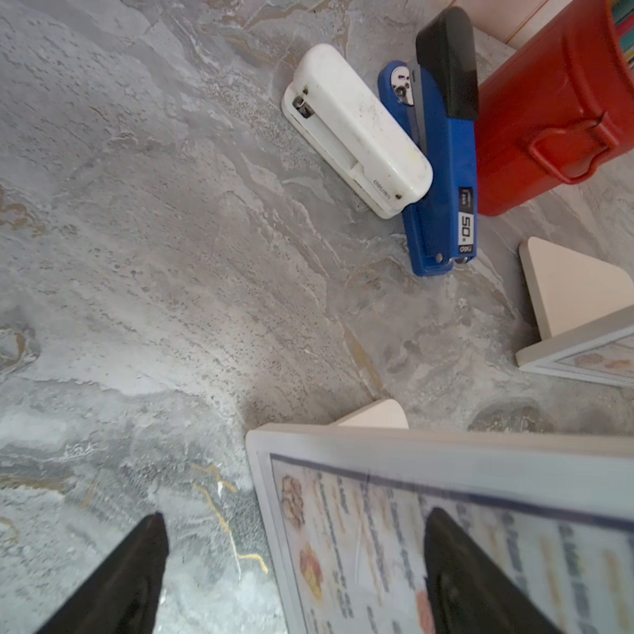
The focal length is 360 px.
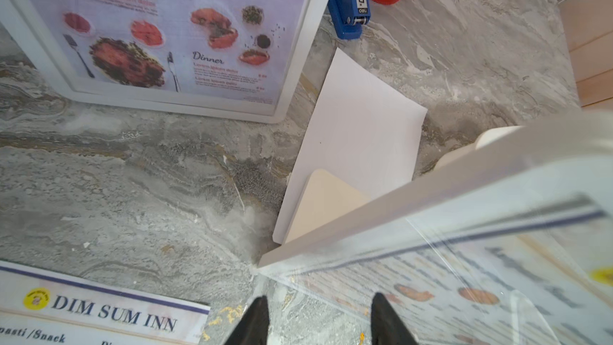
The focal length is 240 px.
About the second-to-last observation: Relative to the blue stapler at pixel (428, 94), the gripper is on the left.
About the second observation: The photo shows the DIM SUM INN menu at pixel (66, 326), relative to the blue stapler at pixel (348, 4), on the left.
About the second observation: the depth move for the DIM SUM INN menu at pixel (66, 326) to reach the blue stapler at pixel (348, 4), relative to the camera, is farther
